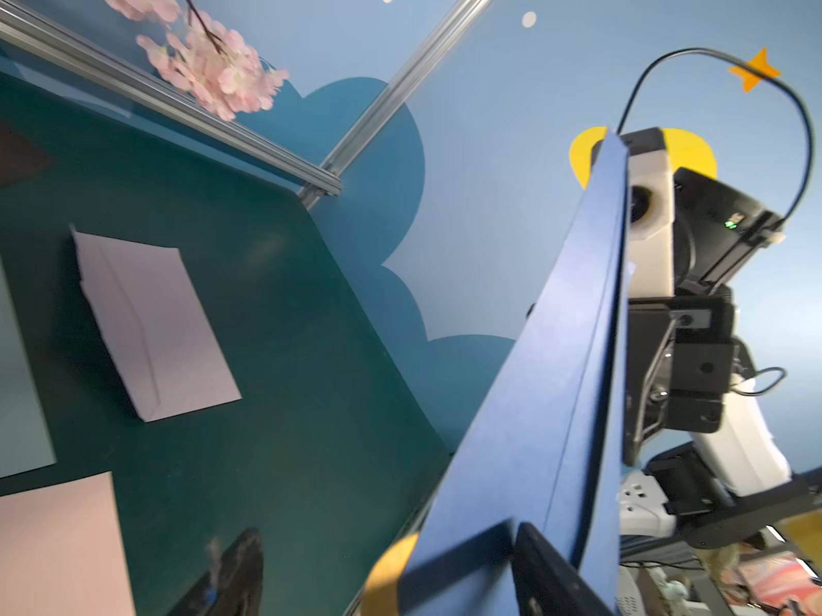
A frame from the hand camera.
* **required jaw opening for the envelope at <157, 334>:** 11.6 centimetres
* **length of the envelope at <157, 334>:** 20.7 centimetres
